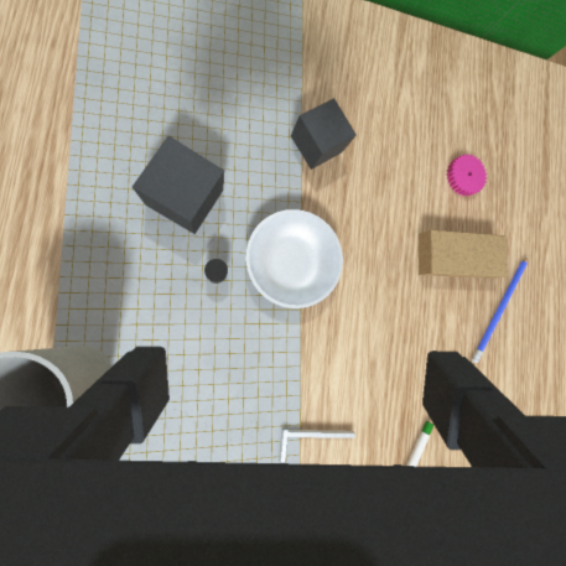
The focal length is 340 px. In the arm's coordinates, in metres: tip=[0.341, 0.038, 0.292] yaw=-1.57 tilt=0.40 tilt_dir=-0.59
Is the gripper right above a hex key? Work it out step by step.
Hex key: at (309, 434)
Spot straight below the gripper: (244, 327)
Error right in the picture: about 0.064 m
Error up in the picture: about -0.100 m
Picture right, in the arm's axes = (cos(yaw), sin(yaw)) = (cos(-1.57), sin(-1.57)) = (0.001, -1.000)
Picture up, in the arm's axes = (-sin(yaw), cos(yaw)) = (1.000, 0.001)
Move = error right * picture right + error up * picture up = 0.064 * (0.001, -1.000) + (-0.100) * (1.000, 0.001) = (-0.100, -0.064) m
Target = tip + move = (0.341, 0.038) + (-0.100, -0.064) = (0.241, -0.026) m
Distance to move = sqrt((-0.100)^2 + (-0.064)^2) = 0.119 m
Lined up (within 0.02 m)? 0.119 >= 0.02, so no
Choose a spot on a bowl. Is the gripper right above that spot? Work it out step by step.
Bowl: at (294, 259)
Spot straight below the gripper: (244, 327)
Error right in the picture: about 0.048 m
Error up in the picture: about 0.068 m
Picture right, in the arm's axes = (cos(yaw), sin(yaw)) = (cos(-1.57), sin(-1.57)) = (0.001, -1.000)
Picture up, in the arm's axes = (-sin(yaw), cos(yaw)) = (1.000, 0.001)
Move = error right * picture right + error up * picture up = 0.048 * (0.001, -1.000) + 0.068 * (1.000, 0.001) = (0.068, -0.048) m
Target = tip + move = (0.341, 0.038) + (0.068, -0.048) = (0.409, -0.010) m
Distance to move = sqrt(0.068^2 + (-0.048)^2) = 0.083 m
Lined up (within 0.02 m)? 0.083 >= 0.02, so no
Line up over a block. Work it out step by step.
Block: at (180, 185)
Spot straight below the gripper: (244, 327)
Error right in the picture: about -0.058 m
Error up in the picture: about 0.118 m
Picture right, in the arm's axes = (cos(yaw), sin(yaw)) = (cos(-1.57), sin(-1.57)) = (0.001, -1.000)
Picture up, in the arm's axes = (-sin(yaw), cos(yaw)) = (1.000, 0.001)
Move = error right * picture right + error up * picture up = -0.058 * (0.001, -1.000) + 0.118 * (1.000, 0.001) = (0.118, 0.058) m
Target = tip + move = (0.341, 0.038) + (0.118, 0.058) = (0.459, 0.096) m
Distance to move = sqrt(0.118^2 + 0.058^2) = 0.131 m
Lined up to begin with (within 0.02 m)? 0.131 >= 0.02, so no
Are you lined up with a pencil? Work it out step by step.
Pencil: at (498, 312)
Spot straight below the gripper: (244, 327)
Error right in the picture: about 0.289 m
Error up in the picture: about 0.016 m
Picture right, in the arm's axes = (cos(yaw), sin(yaw)) = (cos(-1.57), sin(-1.57)) = (0.001, -1.000)
Picture up, in the arm's axes = (-sin(yaw), cos(yaw)) = (1.000, 0.001)
Move = error right * picture right + error up * picture up = 0.289 * (0.001, -1.000) + 0.016 * (1.000, 0.001) = (0.016, -0.289) m
Target = tip + move = (0.341, 0.038) + (0.016, -0.289) = (0.357, -0.251) m
Distance to move = sqrt(0.016^2 + (-0.289)^2) = 0.289 m
Lined up (within 0.02 m)? 0.289 >= 0.02, so no
